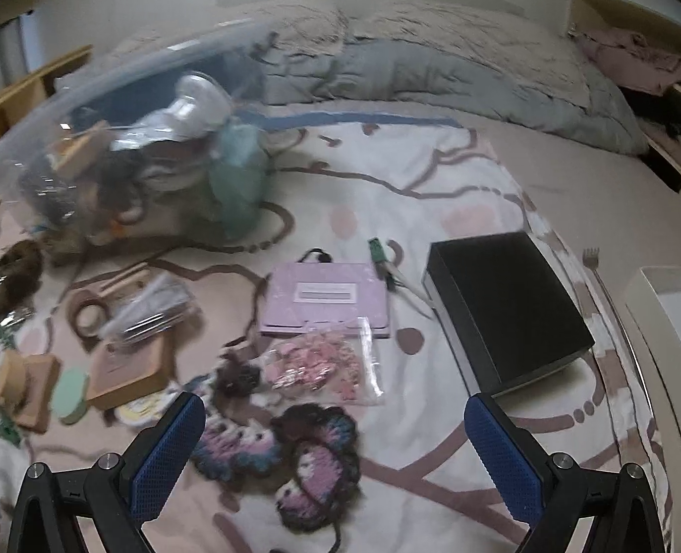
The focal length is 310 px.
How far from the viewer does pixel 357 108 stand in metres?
0.580

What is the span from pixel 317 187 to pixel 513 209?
0.228m

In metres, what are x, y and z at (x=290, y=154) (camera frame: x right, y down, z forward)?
(-0.068, -0.169, 0.396)

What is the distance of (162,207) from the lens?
0.839 ft

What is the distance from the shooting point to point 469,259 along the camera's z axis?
21.0 centimetres

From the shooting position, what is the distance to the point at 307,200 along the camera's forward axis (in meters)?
0.329

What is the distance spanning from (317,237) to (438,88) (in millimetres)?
575

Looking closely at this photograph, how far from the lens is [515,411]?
6.97 inches

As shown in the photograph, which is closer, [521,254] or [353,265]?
[521,254]

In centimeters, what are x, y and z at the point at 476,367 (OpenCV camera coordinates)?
(8.9, 5.8, 18.0)

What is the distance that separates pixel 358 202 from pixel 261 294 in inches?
5.81

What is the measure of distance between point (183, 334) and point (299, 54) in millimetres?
660

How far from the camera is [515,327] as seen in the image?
17.3cm

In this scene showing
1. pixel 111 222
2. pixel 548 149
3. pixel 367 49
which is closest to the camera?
pixel 111 222

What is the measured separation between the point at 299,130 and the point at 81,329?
1.260 feet

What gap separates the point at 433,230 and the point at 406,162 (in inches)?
5.19

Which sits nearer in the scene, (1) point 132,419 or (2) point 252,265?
(1) point 132,419

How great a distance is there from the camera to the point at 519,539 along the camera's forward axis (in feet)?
0.371

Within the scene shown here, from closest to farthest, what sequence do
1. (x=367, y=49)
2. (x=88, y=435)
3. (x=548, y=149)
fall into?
(x=88, y=435) < (x=548, y=149) < (x=367, y=49)

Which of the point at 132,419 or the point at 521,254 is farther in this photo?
the point at 521,254

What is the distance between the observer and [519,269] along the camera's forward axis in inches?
7.99

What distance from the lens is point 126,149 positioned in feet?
0.644

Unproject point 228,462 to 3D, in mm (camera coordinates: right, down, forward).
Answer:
(-61, 99, 135)
